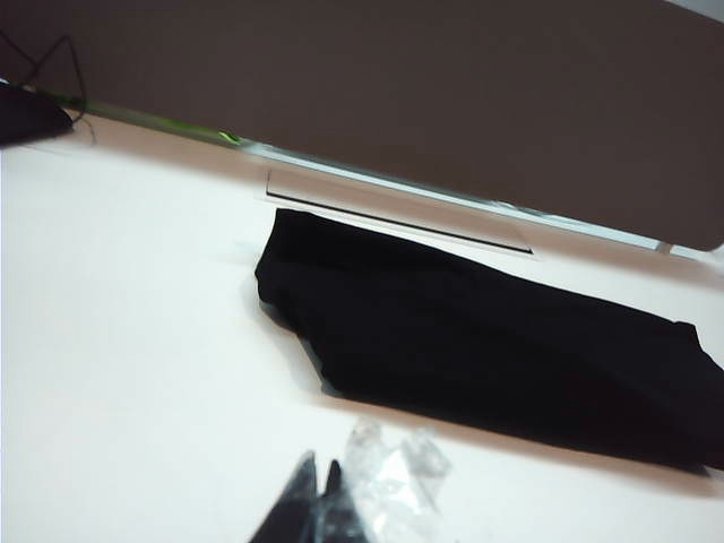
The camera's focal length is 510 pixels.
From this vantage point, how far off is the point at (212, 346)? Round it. 15 inches
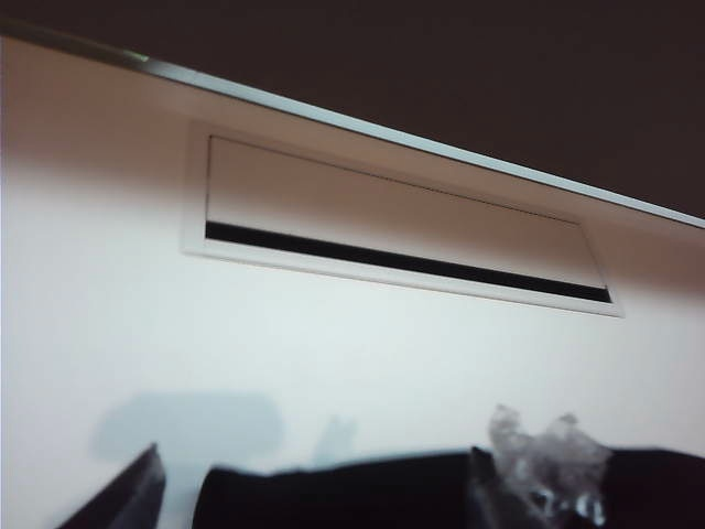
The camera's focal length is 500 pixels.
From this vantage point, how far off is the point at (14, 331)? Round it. 9 inches
